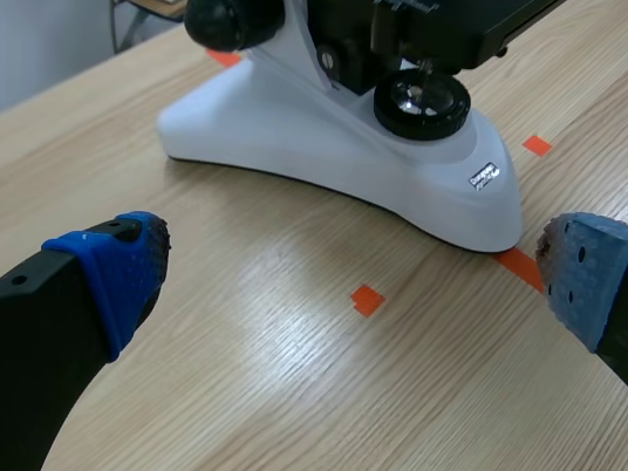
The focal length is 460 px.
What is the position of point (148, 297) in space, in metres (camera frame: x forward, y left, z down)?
(0.108, 0.039, 0.014)

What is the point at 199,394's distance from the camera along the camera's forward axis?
0.930 feet

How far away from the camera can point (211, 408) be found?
0.278 metres

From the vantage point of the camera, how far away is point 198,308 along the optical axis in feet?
1.042

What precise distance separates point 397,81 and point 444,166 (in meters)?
0.067

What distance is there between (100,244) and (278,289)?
0.237 metres

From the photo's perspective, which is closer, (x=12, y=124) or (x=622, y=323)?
(x=622, y=323)

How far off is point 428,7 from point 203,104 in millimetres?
218

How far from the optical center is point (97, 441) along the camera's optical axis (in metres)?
0.269

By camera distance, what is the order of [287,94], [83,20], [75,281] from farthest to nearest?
[83,20], [287,94], [75,281]

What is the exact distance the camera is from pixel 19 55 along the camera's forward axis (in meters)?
1.161

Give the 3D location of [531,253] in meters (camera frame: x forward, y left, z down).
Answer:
(0.332, -0.158, 0.013)

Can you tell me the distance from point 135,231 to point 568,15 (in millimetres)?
575

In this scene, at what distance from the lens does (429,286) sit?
32.0 cm

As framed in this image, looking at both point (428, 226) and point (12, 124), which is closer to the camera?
point (428, 226)

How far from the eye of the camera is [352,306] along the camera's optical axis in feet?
1.031

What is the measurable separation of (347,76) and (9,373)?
28.5 centimetres

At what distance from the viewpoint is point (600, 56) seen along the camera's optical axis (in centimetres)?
46.5

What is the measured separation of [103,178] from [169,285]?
0.425 ft

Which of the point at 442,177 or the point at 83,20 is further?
the point at 83,20

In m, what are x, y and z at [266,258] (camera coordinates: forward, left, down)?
(0.339, 0.035, 0.017)

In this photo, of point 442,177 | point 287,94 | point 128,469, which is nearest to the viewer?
point 128,469

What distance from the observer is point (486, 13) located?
0.609 ft
